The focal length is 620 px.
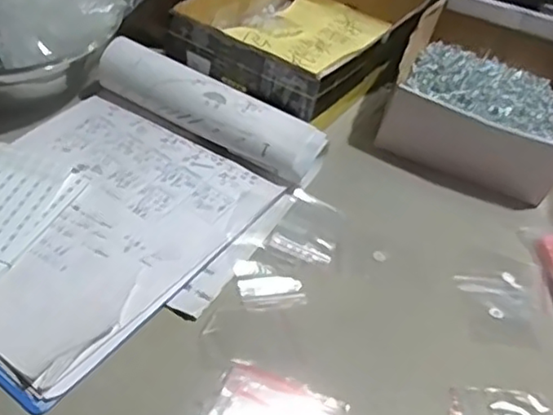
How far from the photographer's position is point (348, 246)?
50.8 cm

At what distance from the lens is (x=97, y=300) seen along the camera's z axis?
41.1 cm

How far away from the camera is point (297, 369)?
415 mm

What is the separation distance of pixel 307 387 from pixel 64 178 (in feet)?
0.820

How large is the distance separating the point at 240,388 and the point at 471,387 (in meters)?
0.162

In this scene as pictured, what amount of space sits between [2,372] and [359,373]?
0.234 m

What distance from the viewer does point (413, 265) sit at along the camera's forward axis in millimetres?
507

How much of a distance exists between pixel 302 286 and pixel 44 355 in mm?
194

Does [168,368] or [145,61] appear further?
[145,61]

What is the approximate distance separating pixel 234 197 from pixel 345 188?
10.1 cm

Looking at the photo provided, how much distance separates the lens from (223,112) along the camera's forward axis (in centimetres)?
53.9

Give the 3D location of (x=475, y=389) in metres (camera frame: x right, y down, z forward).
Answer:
(0.132, 0.124, 0.443)

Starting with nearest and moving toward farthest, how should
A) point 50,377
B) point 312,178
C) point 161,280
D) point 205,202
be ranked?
point 50,377 → point 161,280 → point 205,202 → point 312,178

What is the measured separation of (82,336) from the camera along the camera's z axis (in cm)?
38.6

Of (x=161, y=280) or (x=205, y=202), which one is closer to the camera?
(x=161, y=280)

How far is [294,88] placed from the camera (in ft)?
1.852

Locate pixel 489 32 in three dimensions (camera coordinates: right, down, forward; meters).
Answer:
(0.230, -0.192, 0.759)

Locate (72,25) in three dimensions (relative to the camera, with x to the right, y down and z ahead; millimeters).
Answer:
(-183, -163, 546)

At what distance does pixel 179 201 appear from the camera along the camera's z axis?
19.54 inches

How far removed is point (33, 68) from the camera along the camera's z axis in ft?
1.673

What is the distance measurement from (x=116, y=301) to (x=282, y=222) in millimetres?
155

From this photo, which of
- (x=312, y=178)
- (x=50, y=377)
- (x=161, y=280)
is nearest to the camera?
(x=50, y=377)

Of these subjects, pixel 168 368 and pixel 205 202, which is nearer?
pixel 168 368
